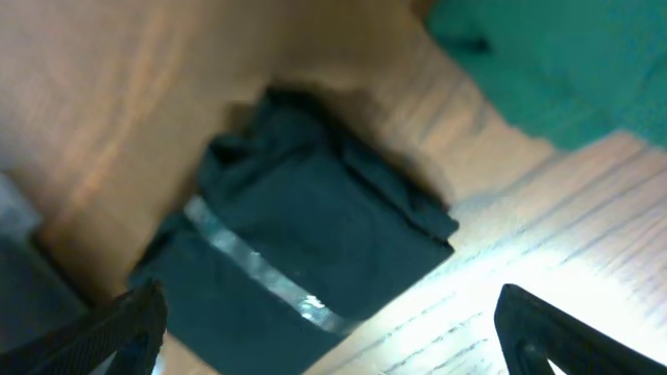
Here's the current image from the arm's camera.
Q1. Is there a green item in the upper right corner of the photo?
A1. Yes, there is.

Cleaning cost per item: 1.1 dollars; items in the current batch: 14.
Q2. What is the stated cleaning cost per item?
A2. 1.1 dollars

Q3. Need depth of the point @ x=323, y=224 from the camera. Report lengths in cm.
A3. About 18.2 cm

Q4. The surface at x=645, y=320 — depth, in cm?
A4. About 18.6 cm

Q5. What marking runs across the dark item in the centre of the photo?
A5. A pale, shiny stripe

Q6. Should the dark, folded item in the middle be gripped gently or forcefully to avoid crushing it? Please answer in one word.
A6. Gently

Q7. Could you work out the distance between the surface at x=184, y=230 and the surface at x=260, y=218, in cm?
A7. About 4.4 cm

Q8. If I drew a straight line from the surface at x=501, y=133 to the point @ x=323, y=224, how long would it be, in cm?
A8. About 11.2 cm

